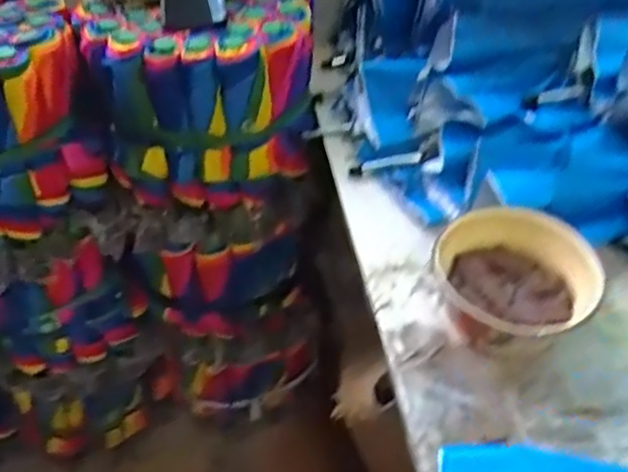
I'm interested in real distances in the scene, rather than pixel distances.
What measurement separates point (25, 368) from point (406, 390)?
0.714 meters

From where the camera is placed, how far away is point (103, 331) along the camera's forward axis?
100.6 centimetres

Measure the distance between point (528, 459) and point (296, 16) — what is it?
0.532 meters

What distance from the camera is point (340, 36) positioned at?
36.19 inches

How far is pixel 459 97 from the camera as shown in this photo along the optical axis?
27.67 inches

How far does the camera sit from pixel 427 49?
775 mm

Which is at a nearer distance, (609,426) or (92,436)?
(609,426)

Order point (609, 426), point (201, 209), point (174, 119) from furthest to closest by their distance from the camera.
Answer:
point (201, 209), point (174, 119), point (609, 426)

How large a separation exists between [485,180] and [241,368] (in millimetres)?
682

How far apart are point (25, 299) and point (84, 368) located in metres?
0.171

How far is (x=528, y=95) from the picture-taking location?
710 millimetres

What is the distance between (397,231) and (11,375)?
2.376ft

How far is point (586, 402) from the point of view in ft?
1.767

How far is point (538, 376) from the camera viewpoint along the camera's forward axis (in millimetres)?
555

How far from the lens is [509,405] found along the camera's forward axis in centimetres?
53.3

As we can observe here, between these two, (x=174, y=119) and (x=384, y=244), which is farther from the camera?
(x=174, y=119)

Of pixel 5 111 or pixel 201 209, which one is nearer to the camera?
pixel 5 111

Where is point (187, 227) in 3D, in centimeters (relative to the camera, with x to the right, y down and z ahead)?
(-18.0, -1.2, 89.3)

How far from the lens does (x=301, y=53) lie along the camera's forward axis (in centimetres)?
73.0

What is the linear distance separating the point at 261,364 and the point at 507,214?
2.264ft

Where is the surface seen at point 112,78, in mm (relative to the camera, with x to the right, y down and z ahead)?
(-233, -181, 728)

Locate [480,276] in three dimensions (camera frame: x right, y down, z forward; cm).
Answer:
(15.8, 3.8, 59.7)

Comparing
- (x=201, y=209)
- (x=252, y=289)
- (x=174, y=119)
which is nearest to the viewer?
(x=174, y=119)
